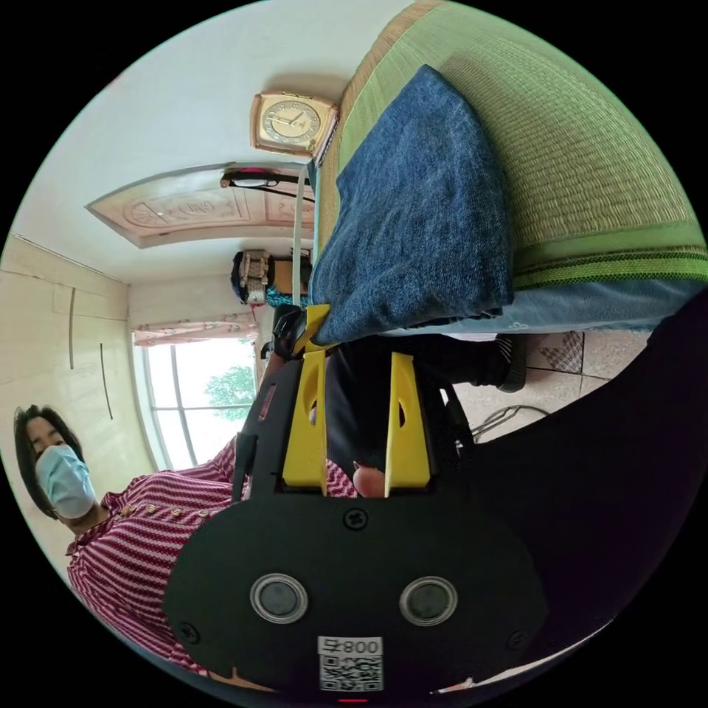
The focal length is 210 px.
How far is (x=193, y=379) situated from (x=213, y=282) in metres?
1.772

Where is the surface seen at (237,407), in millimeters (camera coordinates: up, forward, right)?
(-817, 3487, -2264)

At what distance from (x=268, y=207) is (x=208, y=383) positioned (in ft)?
10.282

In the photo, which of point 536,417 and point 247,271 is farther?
point 247,271

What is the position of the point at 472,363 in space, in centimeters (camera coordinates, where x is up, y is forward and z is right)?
(0.0, 68.2, 41.0)

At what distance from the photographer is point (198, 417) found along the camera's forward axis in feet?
10.683

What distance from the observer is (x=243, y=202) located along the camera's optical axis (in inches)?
53.57

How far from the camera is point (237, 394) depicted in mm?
3436

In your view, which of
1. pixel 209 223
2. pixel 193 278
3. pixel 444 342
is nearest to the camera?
pixel 444 342

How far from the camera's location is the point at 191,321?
8.844 feet

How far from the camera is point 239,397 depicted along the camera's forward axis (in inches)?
135.97

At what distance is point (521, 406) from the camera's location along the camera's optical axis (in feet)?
2.496

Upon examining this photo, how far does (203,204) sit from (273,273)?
1248 millimetres

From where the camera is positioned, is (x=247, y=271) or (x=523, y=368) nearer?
(x=523, y=368)

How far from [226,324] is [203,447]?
2.575 m

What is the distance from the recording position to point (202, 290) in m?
2.681

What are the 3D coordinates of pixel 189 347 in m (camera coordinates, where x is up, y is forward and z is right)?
(0.284, 2.945, -2.973)

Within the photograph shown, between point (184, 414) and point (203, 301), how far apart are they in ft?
7.206

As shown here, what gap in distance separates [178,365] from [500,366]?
14.581 feet

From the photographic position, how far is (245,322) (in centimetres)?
298.1

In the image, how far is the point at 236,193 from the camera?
3.949ft

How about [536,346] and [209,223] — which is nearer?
[536,346]

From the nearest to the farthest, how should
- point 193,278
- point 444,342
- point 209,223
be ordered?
point 444,342
point 209,223
point 193,278
